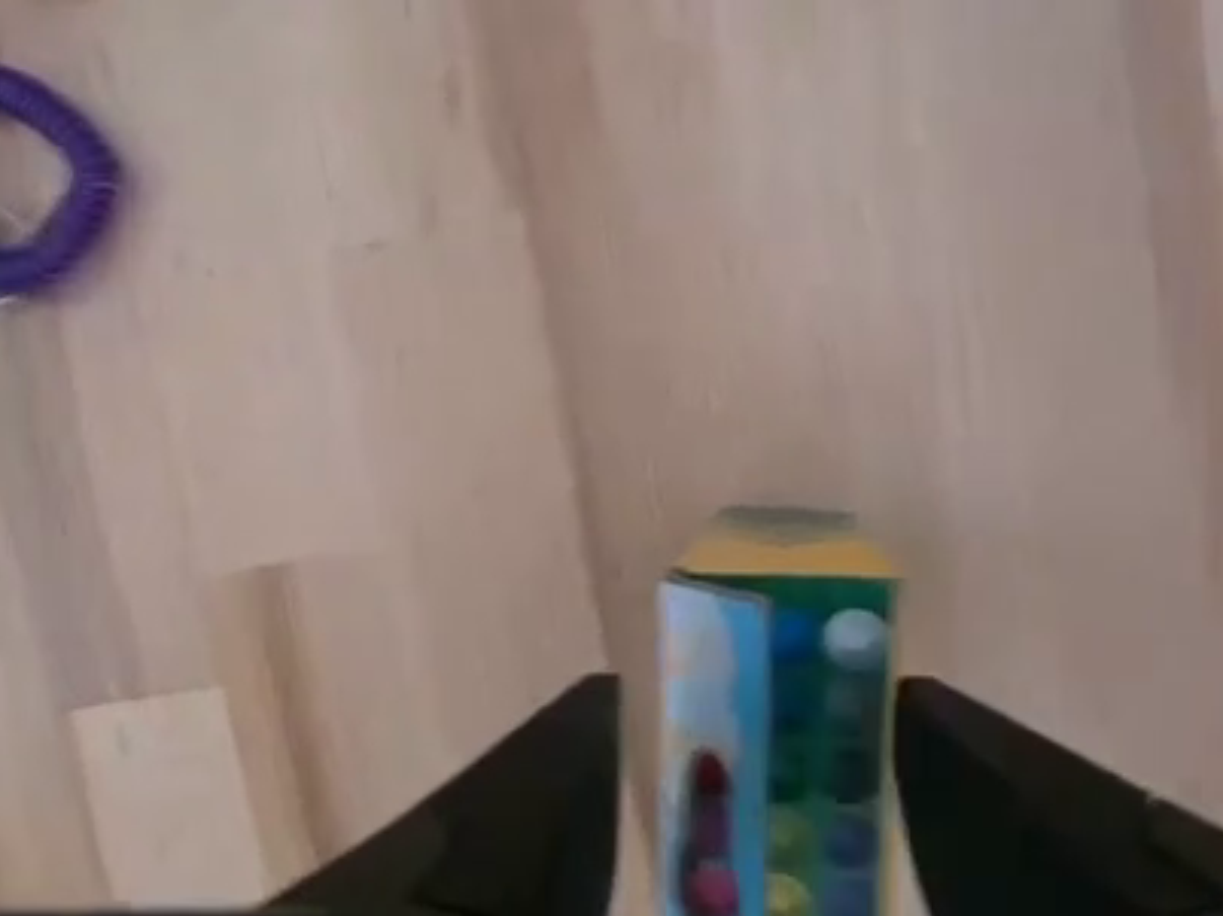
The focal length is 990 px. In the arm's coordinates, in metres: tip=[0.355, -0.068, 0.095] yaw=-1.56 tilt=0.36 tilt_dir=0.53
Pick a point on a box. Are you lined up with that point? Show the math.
Box: at (777, 591)
Where the gripper would land: (768, 722)
Offset right in the image ≈ 0.001 m
Offset up in the image ≈ 0.015 m
Image right, in the arm's axes = (cos(yaw), sin(yaw)) = (cos(-1.56), sin(-1.56)) = (0.011, -1.000)
Image up, in the arm's axes = (-sin(yaw), cos(yaw)) = (1.000, 0.011)
Move = offset right × image right + offset up × image up = 0.001 × (0.011, -1.000) + 0.015 × (1.000, 0.011) = (0.015, -0.001) m
New position = tip + move = (0.355, -0.068) + (0.015, -0.001) = (0.370, -0.069) m
Length of the move = √(0.015² + (-0.001)²) = 0.015 m
Lined up (within 0.02 m)? 0.015 < 0.02, so yes
